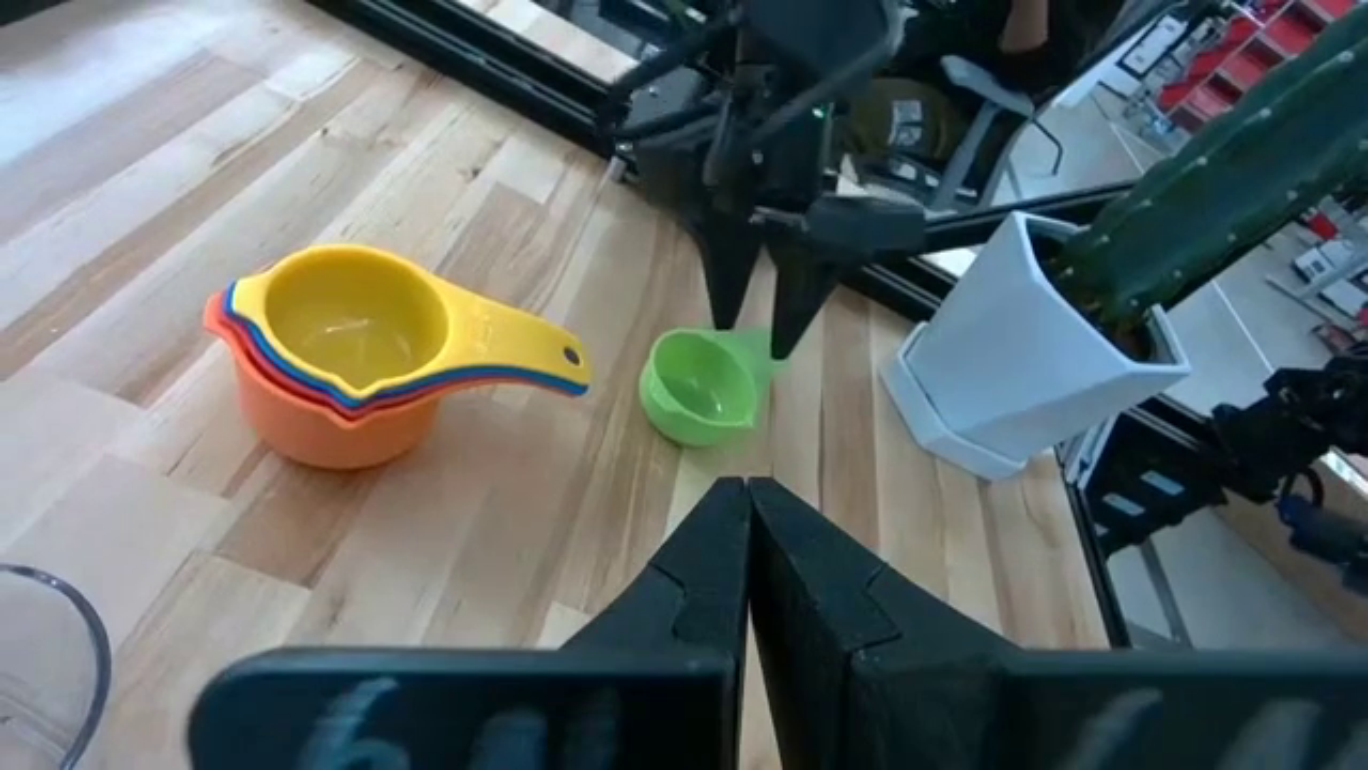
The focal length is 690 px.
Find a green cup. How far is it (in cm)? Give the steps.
Pixel: (710, 366)
Opposite edges: (707, 330), (707, 445)
Size in the image = 445 - 330 = 115 px
Real size ~ 6.8 cm
Distance from the camera = focal length * real size / size in the image = 690 * 6.8 / 115 = 40.8 cm
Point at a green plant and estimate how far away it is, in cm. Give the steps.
Pixel: (1275, 152)
Opposite edges: (1200, 132), (1276, 230)
Size in the image = sqrt((1276 - 1200)**2 + (230 - 132)**2) = 124 px
Real size ~ 6.4 cm
Distance from the camera = focal length * real size / size in the image = 690 * 6.4 / 124 = 35.6 cm
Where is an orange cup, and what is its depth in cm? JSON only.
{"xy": [330, 441], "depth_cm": 26.6}
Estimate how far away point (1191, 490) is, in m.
0.67
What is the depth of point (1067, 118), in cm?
482.9
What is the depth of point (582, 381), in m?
0.32
